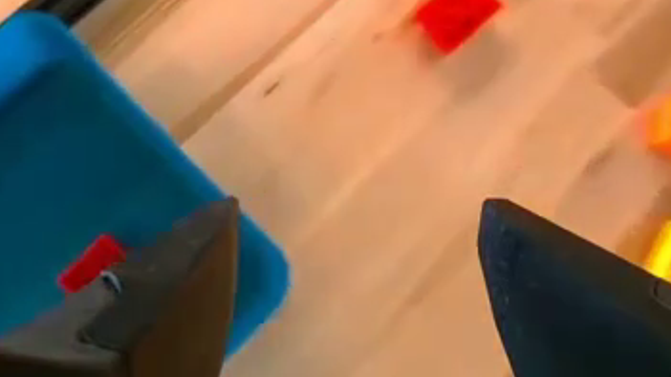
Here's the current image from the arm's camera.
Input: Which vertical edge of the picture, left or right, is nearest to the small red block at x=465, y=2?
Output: right
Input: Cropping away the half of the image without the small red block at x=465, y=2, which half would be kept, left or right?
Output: right
